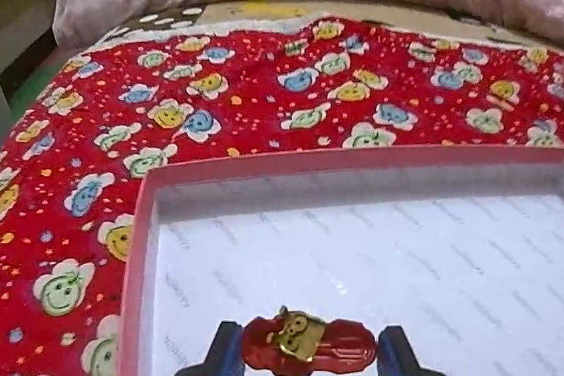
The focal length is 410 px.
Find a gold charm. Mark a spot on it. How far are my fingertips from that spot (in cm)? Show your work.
Where the fingertips would meet: at (306, 337), depth ≈ 13.1 cm
Gold charm: at (300, 335), depth ≈ 11.4 cm
Forward = object depth - fingertip depth = 11.4 - 13.1 = -1.7 cm
Right of the fingertips ≈ -0.2 cm
Down from the fingertips ≈ -0.5 cm
Total distance = sqrt(forward^2 + right^2 + down^2) = sqrt((-1.7)^2 + (-0.2)^2 + (-0.5)^2) = 1.8 cm
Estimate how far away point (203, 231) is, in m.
0.225
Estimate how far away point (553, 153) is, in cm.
24.2
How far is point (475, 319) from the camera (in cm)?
20.0
